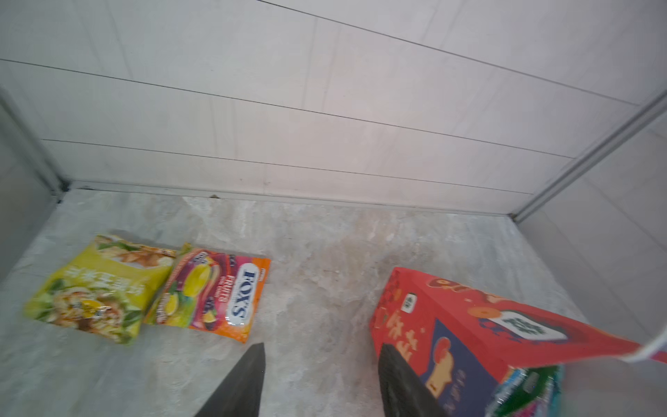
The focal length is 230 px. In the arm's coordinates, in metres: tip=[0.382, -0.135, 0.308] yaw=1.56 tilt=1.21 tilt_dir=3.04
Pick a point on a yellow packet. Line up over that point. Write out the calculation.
Yellow packet: pixel (96, 296)
Going straight down, the gripper lands at: (272, 415)
Error right in the image ≈ -0.254 m
Error up in the image ≈ 0.110 m
Image right, in the arm's axes = (cos(yaw), sin(yaw)) = (cos(1.56), sin(1.56)) = (0.011, 1.000)
Image up, in the arm's axes = (-sin(yaw), cos(yaw)) = (-1.000, 0.011)
Move = error right × image right + error up × image up = -0.254 × (0.011, 1.000) + 0.110 × (-1.000, 0.011) = (-0.113, -0.253) m
Target = tip + move = (0.382, -0.135) + (-0.113, -0.253) = (0.269, -0.388) m
Distance to move = √((-0.113)² + (-0.253)²) = 0.277 m
Lined up to begin with (within 0.02 m)? 0.277 ≥ 0.02, so no
